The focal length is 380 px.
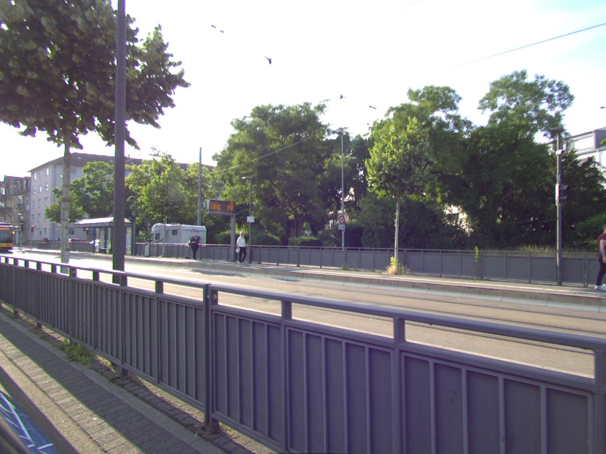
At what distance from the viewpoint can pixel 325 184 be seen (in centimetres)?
3526

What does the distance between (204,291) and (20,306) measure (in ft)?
20.0

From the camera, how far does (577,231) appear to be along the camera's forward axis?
2168 centimetres

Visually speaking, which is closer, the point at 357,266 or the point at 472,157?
the point at 357,266

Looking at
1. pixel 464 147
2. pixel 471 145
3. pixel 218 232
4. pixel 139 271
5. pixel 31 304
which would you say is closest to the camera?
pixel 31 304

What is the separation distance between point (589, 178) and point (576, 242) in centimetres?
500

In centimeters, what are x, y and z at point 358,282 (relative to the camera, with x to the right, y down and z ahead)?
(184, 178, 1254)

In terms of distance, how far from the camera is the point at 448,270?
43.5 feet

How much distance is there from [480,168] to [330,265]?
12.0 meters

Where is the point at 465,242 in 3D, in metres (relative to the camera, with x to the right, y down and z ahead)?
(10.47, 0.97, 24.09)

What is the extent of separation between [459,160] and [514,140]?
4557 millimetres

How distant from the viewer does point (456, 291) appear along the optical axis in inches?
406

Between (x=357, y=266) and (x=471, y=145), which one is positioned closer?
(x=357, y=266)

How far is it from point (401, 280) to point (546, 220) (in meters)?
20.0

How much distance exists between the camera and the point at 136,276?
1666 cm

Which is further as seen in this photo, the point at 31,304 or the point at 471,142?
the point at 471,142

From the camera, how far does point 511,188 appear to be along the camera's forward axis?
24.9 m

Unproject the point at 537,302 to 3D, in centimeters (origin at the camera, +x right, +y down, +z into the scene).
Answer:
(562, 177, 890)

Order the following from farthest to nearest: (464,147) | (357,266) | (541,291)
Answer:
(464,147), (357,266), (541,291)

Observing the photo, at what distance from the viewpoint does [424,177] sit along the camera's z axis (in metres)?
13.3

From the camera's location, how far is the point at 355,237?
27.9 m

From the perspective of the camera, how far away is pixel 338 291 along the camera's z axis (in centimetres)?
1199

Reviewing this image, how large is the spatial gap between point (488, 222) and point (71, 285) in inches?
941
